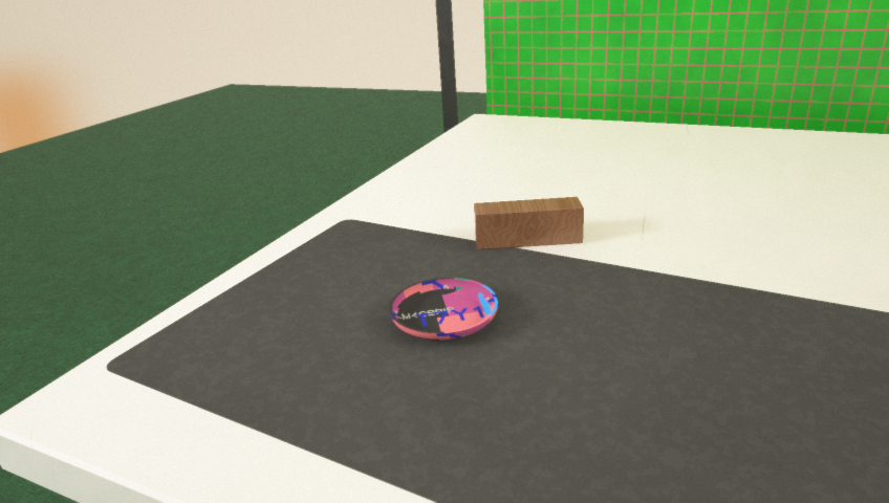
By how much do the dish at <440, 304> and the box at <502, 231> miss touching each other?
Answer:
Approximately 2.3 inches
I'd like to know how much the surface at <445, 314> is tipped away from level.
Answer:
Approximately 0 deg
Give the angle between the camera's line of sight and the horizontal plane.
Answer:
Approximately 26 deg
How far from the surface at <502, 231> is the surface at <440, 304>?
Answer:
Approximately 3.4 inches
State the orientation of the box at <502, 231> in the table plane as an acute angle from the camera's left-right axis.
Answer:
Approximately 1 deg
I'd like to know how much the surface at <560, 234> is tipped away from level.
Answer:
Approximately 90 deg
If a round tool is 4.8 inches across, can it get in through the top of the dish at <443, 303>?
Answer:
No
